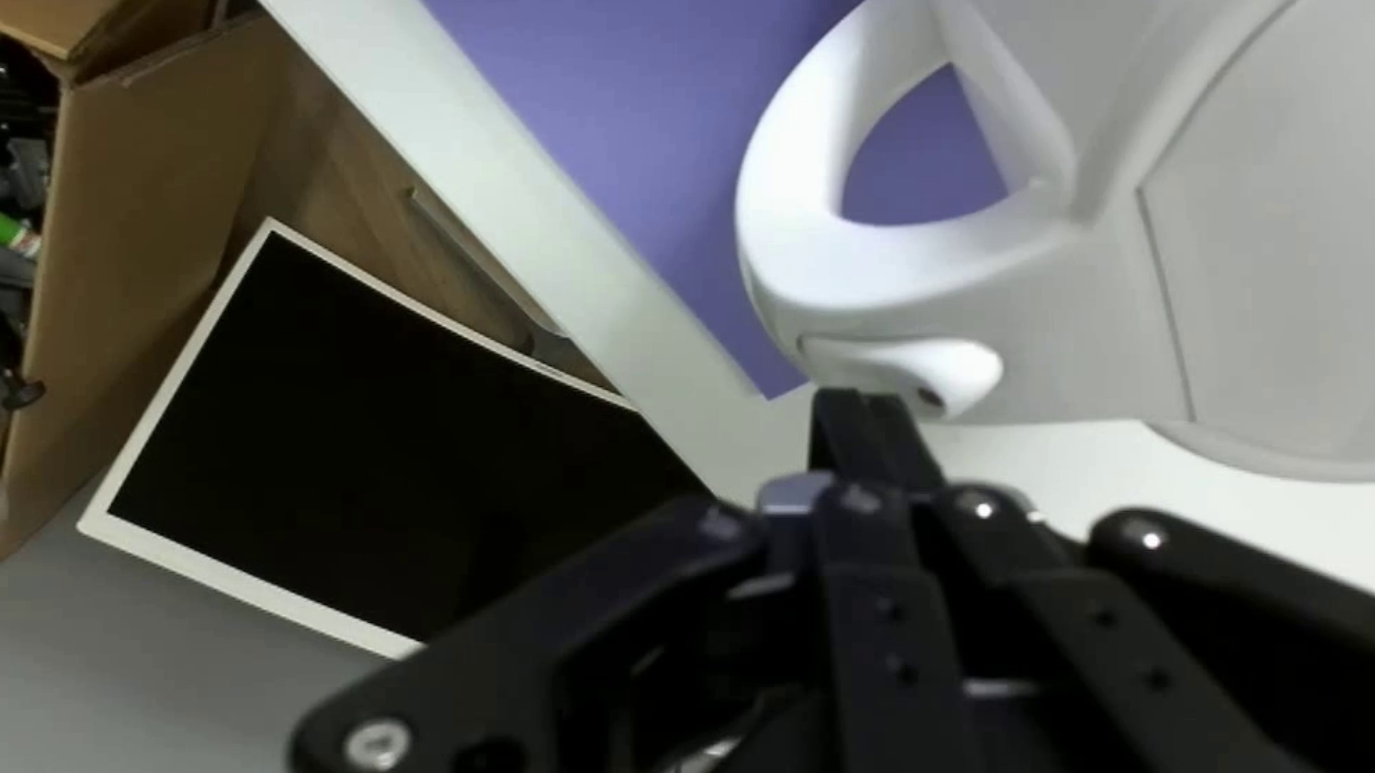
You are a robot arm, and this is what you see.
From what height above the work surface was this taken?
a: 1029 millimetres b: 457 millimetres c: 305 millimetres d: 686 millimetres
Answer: c: 305 millimetres
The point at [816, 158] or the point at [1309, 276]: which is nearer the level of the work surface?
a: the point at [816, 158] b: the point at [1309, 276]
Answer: a: the point at [816, 158]
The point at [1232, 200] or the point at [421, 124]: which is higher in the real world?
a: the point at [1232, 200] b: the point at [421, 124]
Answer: a: the point at [1232, 200]
